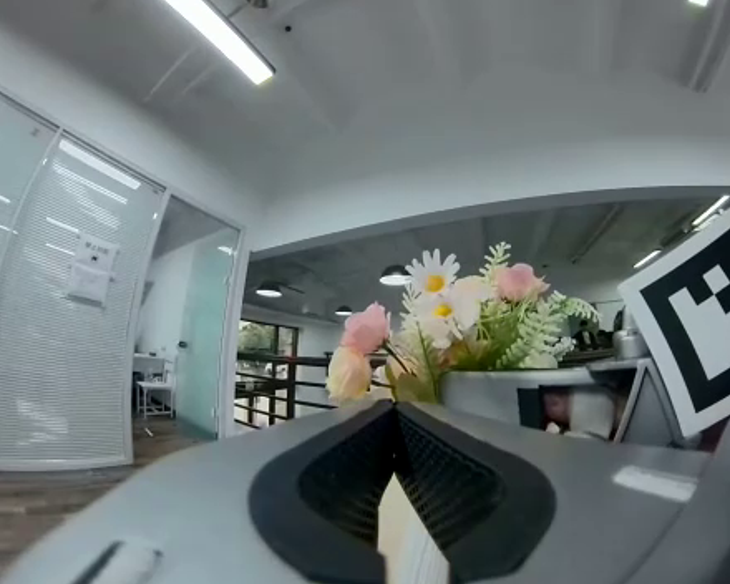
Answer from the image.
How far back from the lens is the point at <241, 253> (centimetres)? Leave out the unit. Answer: 276
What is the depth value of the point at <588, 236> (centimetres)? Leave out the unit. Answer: 452
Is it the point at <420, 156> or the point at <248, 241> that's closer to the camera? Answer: point at <420, 156>
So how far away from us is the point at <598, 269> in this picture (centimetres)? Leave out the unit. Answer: 542
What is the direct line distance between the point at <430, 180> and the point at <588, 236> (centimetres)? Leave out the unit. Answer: 531
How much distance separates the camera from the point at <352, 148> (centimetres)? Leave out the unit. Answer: 259
